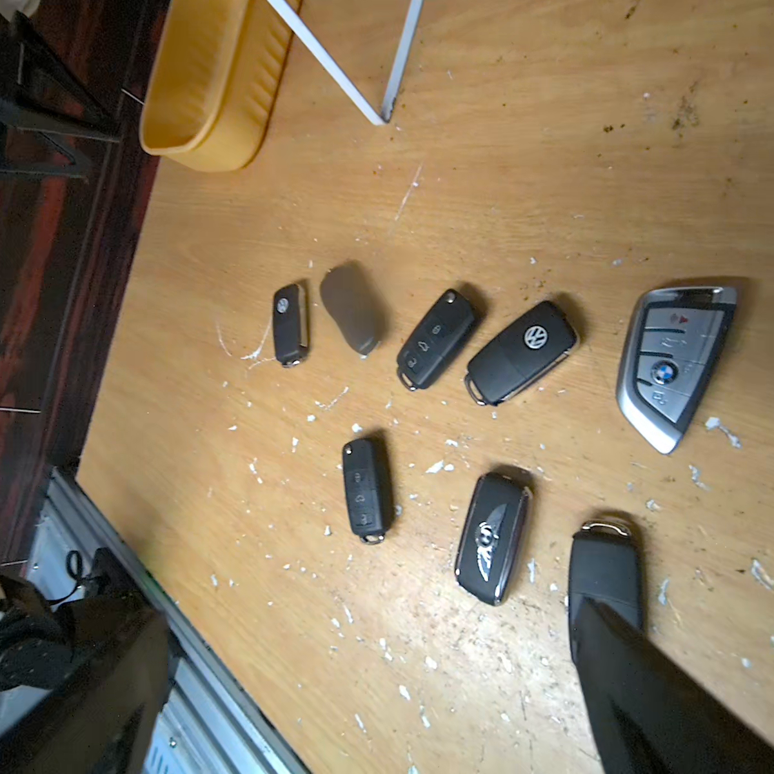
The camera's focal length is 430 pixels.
What side-to-side motion aligns the claw with the silver key at <671, 362>? Tell me briefly.
From here, 150 mm to the right.
how far do I still have to push forward to be even with the silver key at <671, 362>
Tell me briefly.
Close to 132 mm.
how far is the silver key at <671, 362> off the gripper line vertically in the hand cam
Answer in a sentence.
Move 2 mm up.
